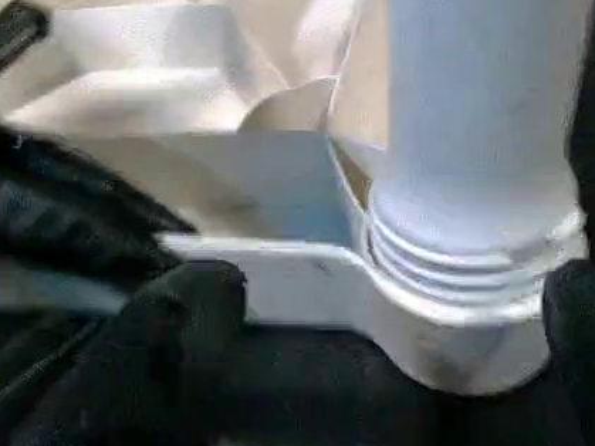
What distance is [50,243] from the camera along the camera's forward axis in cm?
18.1

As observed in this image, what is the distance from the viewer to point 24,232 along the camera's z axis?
0.597ft

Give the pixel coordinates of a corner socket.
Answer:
(465,327)

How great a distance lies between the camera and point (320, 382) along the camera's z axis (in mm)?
173

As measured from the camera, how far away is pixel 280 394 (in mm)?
171

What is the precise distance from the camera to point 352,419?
0.16 m

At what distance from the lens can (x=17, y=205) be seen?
0.599 ft

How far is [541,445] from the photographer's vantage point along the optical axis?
0.15 metres
